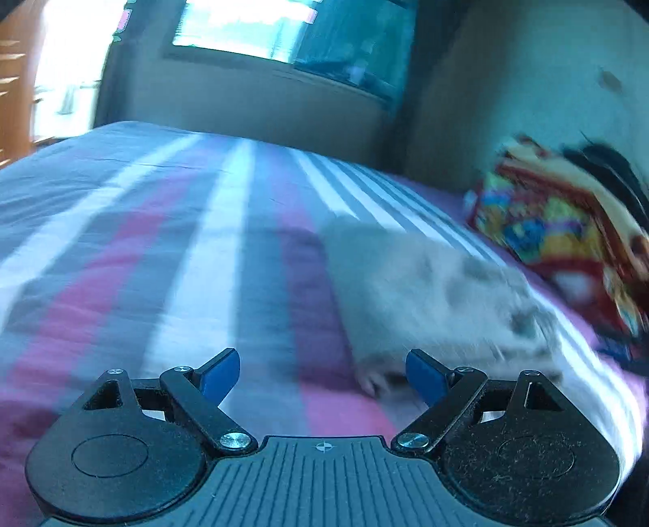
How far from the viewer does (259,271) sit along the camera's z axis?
286mm

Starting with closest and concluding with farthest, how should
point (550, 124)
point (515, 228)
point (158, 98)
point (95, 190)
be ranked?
1. point (95, 190)
2. point (515, 228)
3. point (550, 124)
4. point (158, 98)

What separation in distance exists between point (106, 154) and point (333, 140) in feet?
5.430

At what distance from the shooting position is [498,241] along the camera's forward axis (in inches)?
34.23

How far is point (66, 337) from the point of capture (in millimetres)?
146

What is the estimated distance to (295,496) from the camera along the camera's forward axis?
0.047 metres

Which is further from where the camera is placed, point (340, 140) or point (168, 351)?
point (340, 140)

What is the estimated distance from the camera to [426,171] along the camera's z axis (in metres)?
2.116

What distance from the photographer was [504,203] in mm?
891

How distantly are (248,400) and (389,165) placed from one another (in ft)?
7.003

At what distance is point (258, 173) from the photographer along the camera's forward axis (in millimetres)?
626

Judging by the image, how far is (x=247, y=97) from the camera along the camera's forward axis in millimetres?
1617

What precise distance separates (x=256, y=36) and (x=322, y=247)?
6.869 ft

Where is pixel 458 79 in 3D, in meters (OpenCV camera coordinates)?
(1.039, -1.534, 1.756)

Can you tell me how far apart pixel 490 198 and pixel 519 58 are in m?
1.393

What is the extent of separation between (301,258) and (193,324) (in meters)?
0.161

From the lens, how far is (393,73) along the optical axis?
1.844 metres

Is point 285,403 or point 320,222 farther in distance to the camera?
point 320,222

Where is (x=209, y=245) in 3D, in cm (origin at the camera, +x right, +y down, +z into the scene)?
(-12.0, -3.6, 30.1)

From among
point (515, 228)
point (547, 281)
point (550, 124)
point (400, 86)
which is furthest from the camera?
point (400, 86)

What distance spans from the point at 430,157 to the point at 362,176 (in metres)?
1.386

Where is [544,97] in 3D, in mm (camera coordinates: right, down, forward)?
(1285, -1055, 1145)

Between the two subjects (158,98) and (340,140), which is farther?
(340,140)
